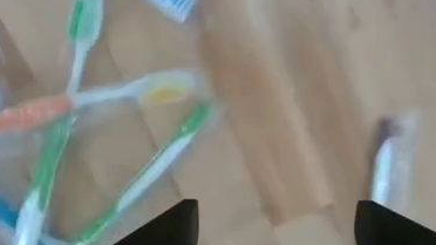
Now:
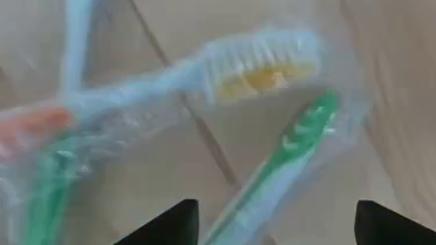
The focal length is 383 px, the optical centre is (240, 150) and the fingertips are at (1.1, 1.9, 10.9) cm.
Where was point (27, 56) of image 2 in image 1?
[52, 73]
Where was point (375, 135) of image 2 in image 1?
[229, 125]
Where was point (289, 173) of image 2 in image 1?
[183, 142]
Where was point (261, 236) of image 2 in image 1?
[166, 174]
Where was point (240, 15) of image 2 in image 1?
[162, 61]
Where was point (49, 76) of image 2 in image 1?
[62, 84]
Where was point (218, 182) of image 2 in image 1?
[146, 146]
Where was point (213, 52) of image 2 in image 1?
[148, 79]
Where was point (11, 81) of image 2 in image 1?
[40, 84]
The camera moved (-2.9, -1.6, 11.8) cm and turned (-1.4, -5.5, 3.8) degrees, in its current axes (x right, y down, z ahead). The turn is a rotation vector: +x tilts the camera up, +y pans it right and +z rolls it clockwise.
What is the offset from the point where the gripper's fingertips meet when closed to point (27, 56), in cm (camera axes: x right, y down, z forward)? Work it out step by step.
Match in image 1: (52, 73)
Lens distortion: small
Without the rotation = (52, 73) rotated by (1.4, 5.5, -3.8) degrees = (90, 78)
Parallax in x = 90 − 27 = 63 px
Pixels from centre = 90 − 240 = -150 px
Depth = (focal length × move right − pixels from centre × move ahead) ÷ parallax = (383 × (-2.9) − (-150) × 11.8) ÷ 63 = (-1110.7 − (-1770)) ÷ 63 = 659.3 ÷ 63 = 10.5 cm
Right of the camera = (x − centre x) × depth ÷ focal length = (27 − 240) × 10.5 ÷ 383 = -5.8 cm
Down from the camera = (y − centre y) × depth ÷ focal length = (56 − 150) × 10.5 ÷ 383 = -2.6 cm
From the fingertips = (right, down, depth) − fingertips = (-5.8, -2.6, 10.5) − (1.1, 1.9, 10.9) = (-6.9, -4.5, -0.4) cm
Would closing now pinch that exact spot? no
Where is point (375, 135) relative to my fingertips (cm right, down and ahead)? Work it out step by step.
Match in image 1: (229, 125)
Lens distortion: small
Without the rotation = (229, 125) rotated by (1.4, 5.5, -3.8) degrees = (264, 115)
Parallax in x = 264 − 375 = -111 px
Pixels from centre = 264 − 240 = 24 px
Depth = (focal length × move right − pixels from centre × move ahead) ÷ parallax = (383 × (-2.9) − 24 × 11.8) ÷ (-111) = (-1110.7 − 283.2) ÷ (-111) = -1393.9 ÷ (-111) = 12.6 cm
Right of the camera = (x − centre x) × depth ÷ focal length = (375 − 240) × 12.6 ÷ 383 = 4.4 cm
Down from the camera = (y − centre y) × depth ÷ focal length = (135 − 150) × 12.6 ÷ 383 = -0.5 cm
From the fingertips = (right, down, depth) − fingertips = (4.4, -0.5, 12.6) − (1.1, 1.9, 10.9) = (3.3, -2.4, 1.7) cm
Would closing now pinch that exact spot? no
